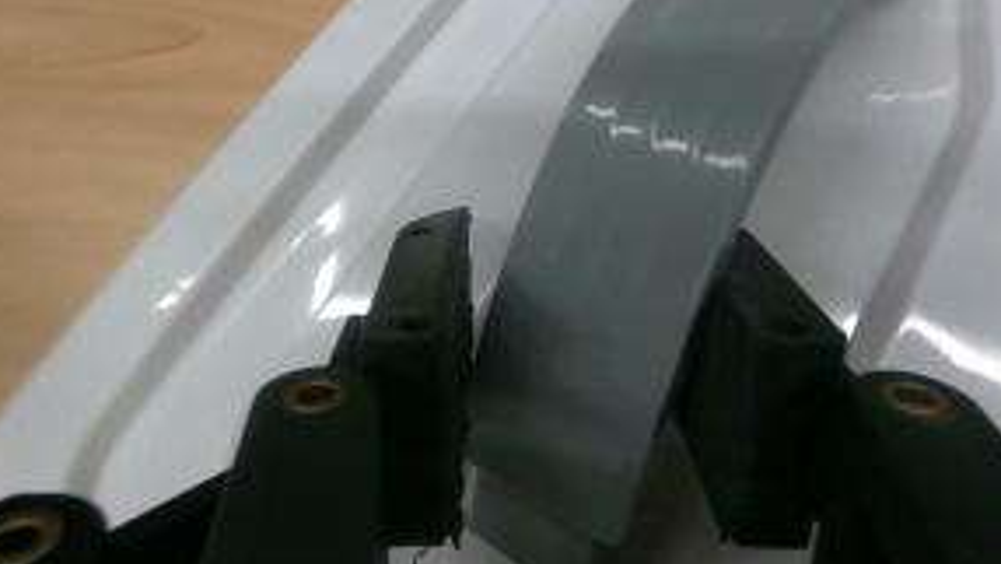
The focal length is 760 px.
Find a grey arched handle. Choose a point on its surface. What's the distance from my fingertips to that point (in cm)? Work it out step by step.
Where the fingertips would meet: at (552, 285), depth ≈ 11.2 cm
Grey arched handle: at (698, 120), depth ≈ 8.2 cm
Forward = object depth - fingertip depth = 8.2 - 11.2 = -3.0 cm
Right of the fingertips ≈ 1.3 cm
Down from the fingertips ≈ -2.0 cm
Total distance = √(forward² + right² + down²) = √((-3.0)² + 1.3² + (-2.0)²) = 3.8 cm
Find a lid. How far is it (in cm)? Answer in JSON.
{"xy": [278, 278], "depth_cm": 13.7}
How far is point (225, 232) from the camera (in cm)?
14.3
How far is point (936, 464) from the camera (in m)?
0.062
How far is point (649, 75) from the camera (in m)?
0.086
